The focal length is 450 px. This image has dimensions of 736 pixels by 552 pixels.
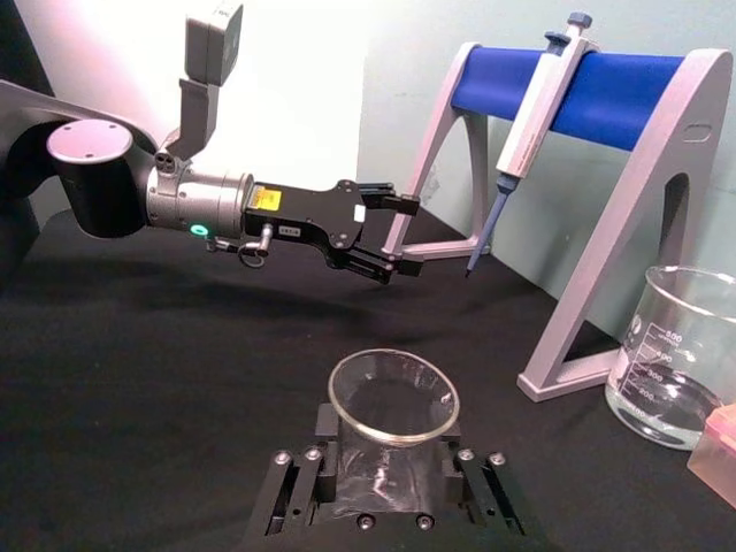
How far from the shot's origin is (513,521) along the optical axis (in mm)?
121

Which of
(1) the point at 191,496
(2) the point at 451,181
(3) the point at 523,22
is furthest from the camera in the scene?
(2) the point at 451,181

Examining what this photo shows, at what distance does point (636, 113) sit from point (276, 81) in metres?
0.813

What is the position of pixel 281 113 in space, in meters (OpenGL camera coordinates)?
(-0.188, 0.365, -1.011)

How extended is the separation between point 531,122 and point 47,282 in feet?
1.687

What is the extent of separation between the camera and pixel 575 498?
29.4 centimetres

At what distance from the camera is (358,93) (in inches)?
40.85

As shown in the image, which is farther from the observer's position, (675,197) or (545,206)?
(545,206)

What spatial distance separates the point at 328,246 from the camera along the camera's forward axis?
362 millimetres

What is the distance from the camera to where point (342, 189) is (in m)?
0.389

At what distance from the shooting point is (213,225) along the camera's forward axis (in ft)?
1.193

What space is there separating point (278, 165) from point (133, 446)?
857 mm

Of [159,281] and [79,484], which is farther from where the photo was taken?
[159,281]

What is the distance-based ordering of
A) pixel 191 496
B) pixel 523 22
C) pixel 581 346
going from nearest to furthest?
1. pixel 191 496
2. pixel 581 346
3. pixel 523 22

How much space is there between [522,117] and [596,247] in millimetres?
132

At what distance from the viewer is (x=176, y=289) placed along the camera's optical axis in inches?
19.46

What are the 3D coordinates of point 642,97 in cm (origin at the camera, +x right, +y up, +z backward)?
(20.3, 13.1, -32.8)

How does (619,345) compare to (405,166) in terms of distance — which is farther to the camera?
(405,166)

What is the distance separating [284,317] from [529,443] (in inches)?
9.93

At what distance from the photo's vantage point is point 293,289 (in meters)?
0.516

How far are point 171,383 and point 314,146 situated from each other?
2.665 ft

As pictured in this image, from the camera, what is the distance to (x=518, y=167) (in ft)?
1.301

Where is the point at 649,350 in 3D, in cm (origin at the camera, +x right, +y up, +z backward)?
(21.1, -5.5, -33.3)
